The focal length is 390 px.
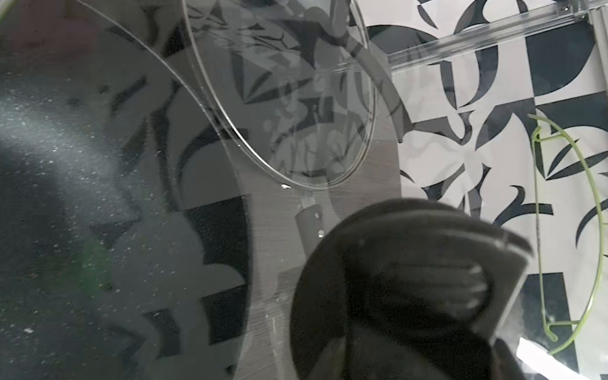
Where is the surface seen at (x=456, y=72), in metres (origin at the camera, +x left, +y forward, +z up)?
(-0.340, 0.803, 0.248)

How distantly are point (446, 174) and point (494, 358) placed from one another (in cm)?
77.2

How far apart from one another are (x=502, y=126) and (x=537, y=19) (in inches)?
8.70

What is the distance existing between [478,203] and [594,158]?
0.784 ft

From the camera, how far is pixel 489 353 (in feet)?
0.245

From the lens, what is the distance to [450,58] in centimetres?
81.3

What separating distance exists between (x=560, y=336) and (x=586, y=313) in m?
0.063

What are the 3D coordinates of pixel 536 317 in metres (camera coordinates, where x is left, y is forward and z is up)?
(-0.433, 0.669, -0.229)

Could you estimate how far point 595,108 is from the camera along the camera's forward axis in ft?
2.029

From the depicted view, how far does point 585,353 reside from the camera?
61.5 centimetres

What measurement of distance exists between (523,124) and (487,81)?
12.0cm

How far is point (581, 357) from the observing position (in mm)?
618

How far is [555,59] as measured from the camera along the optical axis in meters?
0.671

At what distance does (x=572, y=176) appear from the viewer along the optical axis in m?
0.638

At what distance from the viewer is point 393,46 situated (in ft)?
2.726

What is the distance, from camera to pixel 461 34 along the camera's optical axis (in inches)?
30.23

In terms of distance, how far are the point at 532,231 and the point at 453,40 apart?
42.0cm

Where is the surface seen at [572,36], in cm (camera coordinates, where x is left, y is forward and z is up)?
(-53.6, 65.0, 28.8)
